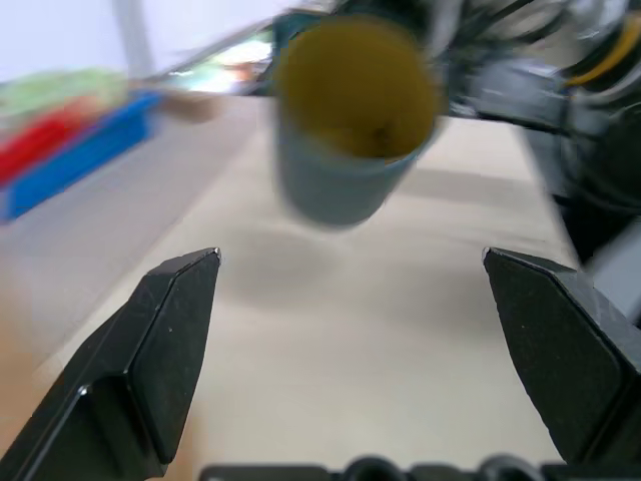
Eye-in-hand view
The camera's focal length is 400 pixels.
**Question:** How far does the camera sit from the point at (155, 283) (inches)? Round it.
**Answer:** 3 in.

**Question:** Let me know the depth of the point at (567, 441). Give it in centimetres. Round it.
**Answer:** I'd estimate 7 cm.

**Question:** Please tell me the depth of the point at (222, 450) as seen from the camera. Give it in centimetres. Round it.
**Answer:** 19 cm from the camera.

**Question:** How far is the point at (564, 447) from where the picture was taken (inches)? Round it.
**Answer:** About 3 in.

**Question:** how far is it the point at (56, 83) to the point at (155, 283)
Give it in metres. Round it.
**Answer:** Around 0.47 m.

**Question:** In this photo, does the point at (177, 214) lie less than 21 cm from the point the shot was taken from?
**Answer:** No.

